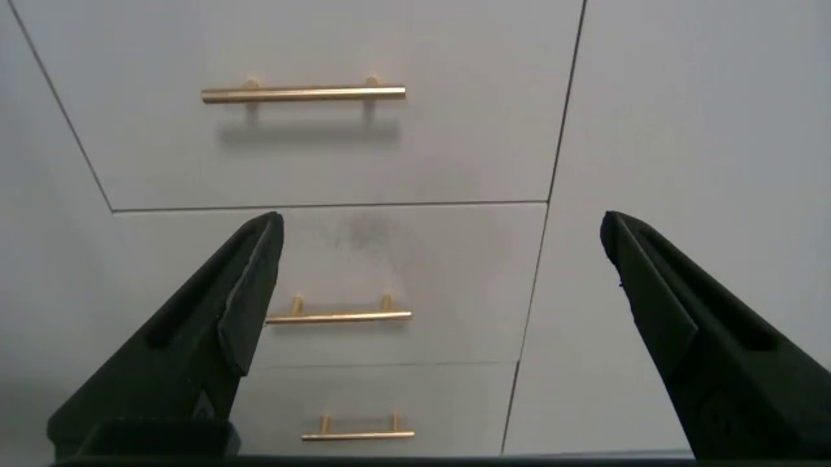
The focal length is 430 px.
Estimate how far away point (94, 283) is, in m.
0.415
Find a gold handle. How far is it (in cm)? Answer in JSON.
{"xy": [396, 433], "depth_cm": 57.1}
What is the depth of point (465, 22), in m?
0.292
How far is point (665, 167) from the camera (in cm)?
37.2
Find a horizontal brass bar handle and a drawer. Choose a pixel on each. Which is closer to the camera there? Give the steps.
Horizontal brass bar handle: at (249, 95), depth ≈ 29.9 cm
Drawer: at (455, 144), depth ≈ 34.7 cm
Compare the depths: 29.9 < 34.7
Answer: horizontal brass bar handle
